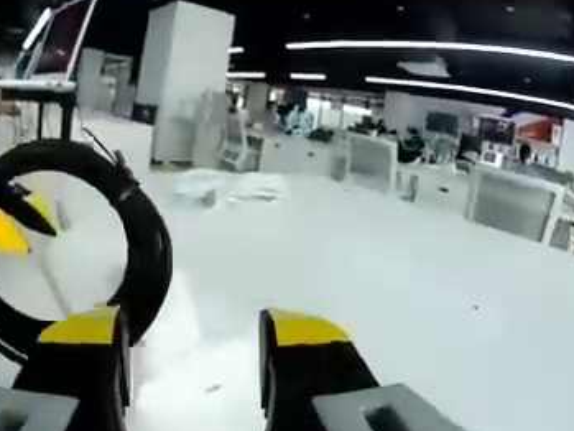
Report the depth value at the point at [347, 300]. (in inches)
13.5 inches, roughly.
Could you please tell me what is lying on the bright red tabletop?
The tabletop is white, not red.
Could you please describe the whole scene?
A black gripper with yellow tips reaches over a white surface, with a black ring-shaped object and another yellow tip on the left. Some crumpled, pale material lies further back on the surface. Behind it is an office with chairs, desks, a white pillar and bright strip lights on a dark ceiling.
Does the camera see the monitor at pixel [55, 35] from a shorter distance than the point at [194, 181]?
Nope
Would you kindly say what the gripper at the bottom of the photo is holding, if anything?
Its jaws are open and nothing is held between them.
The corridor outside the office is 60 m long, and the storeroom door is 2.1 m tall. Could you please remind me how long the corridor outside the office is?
60 m long.
